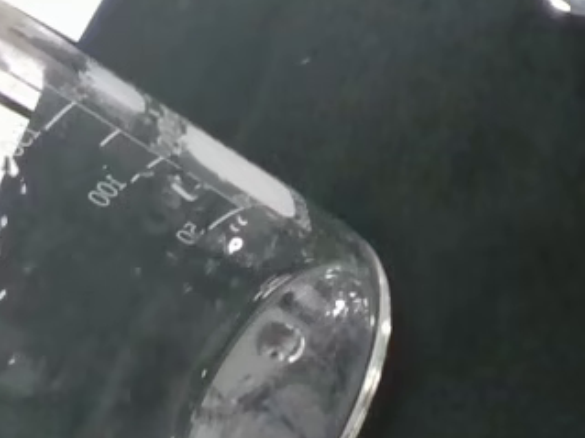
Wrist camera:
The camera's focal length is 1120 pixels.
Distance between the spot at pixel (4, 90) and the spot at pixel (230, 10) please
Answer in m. Around 0.211 meters
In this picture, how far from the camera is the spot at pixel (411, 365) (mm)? Around 164 millimeters
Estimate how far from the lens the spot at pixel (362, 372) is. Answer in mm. Around 166 millimeters
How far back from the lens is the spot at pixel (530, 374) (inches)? Around 5.6 inches
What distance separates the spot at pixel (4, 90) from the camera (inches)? Around 5.8 inches
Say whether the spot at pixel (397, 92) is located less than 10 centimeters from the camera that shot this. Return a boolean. False
